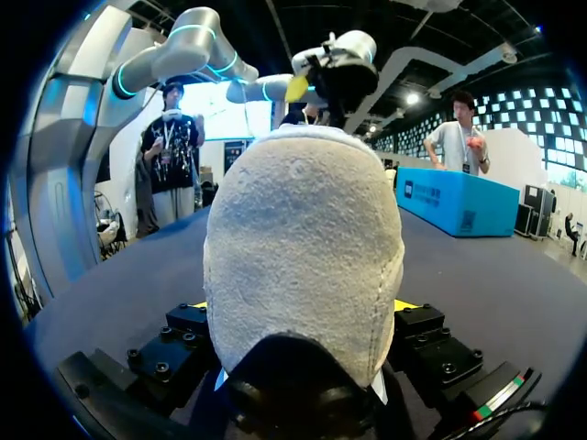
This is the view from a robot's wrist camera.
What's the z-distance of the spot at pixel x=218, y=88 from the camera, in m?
Around 1.424 m

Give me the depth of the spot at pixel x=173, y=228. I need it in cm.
Around 34.3 cm

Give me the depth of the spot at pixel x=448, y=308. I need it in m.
Around 0.138 m

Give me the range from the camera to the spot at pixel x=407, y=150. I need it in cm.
Around 577.8 cm

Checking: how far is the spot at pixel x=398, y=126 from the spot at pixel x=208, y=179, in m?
Around 6.429 m

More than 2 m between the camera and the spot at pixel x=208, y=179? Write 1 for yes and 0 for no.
1

